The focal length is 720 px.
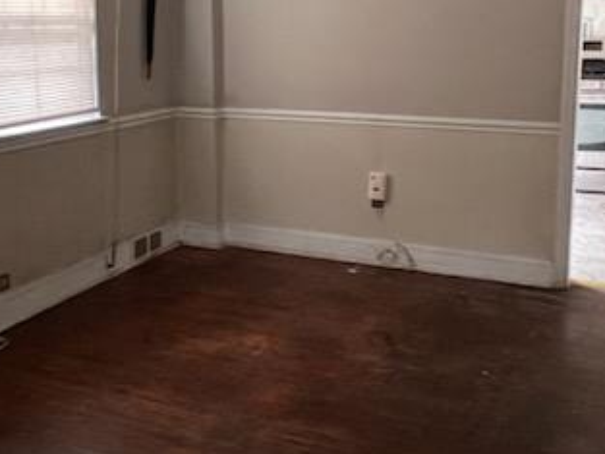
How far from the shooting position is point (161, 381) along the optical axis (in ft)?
10.2

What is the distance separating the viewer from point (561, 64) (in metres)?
3.83

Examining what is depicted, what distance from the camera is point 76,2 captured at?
3.77 m

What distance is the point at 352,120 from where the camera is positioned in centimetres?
437

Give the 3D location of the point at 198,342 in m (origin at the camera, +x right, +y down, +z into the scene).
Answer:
(-0.49, 0.53, 3.47)

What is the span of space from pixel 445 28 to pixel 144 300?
2.25 m

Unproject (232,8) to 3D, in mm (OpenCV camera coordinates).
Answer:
(-445, -1397, 4485)

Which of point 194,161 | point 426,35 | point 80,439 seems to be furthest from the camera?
point 194,161

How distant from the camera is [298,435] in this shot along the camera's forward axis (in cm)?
274

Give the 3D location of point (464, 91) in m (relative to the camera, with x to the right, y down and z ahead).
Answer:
(0.92, -0.77, 4.07)

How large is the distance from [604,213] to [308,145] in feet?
8.57

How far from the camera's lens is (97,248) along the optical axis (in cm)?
420

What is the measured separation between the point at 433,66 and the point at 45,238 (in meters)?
2.34

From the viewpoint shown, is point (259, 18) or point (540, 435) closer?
point (540, 435)

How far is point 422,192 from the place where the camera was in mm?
4326

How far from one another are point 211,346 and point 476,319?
1328mm

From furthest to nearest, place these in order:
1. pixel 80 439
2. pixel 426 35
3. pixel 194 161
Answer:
1. pixel 194 161
2. pixel 426 35
3. pixel 80 439

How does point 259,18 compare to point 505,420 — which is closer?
point 505,420

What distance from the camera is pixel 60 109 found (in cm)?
382

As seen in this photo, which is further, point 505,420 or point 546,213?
point 546,213

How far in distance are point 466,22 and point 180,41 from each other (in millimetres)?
1830

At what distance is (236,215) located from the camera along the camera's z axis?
4.85 meters

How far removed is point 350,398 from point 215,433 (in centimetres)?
57
